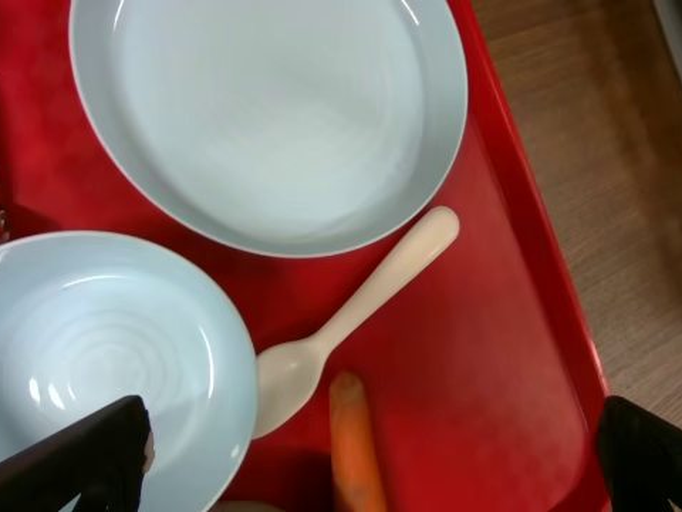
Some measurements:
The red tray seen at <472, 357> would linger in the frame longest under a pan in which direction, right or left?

right

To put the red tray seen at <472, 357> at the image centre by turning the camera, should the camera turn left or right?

right

